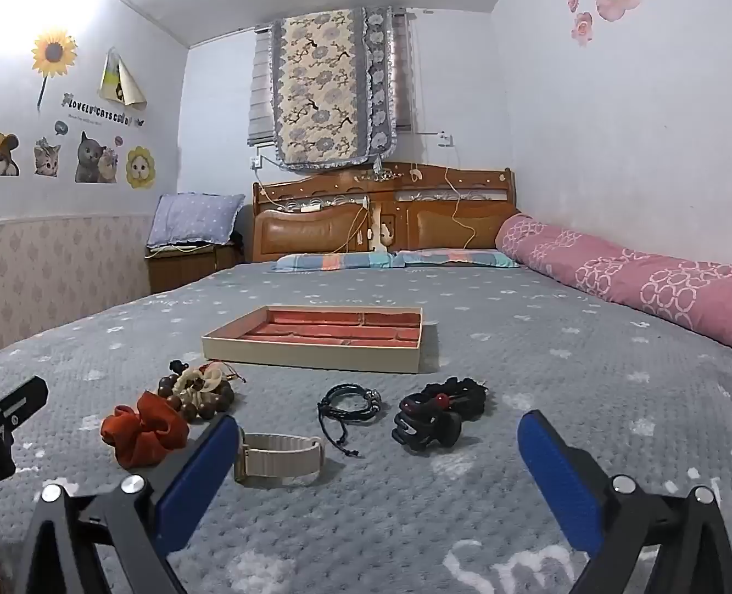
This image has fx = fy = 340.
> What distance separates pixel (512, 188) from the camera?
2.09 metres
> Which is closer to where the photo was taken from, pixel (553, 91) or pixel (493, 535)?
Pixel (493, 535)
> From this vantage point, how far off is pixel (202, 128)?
2.21 metres
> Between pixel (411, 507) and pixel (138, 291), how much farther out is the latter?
1.70 metres
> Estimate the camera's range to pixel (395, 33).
1.95 metres
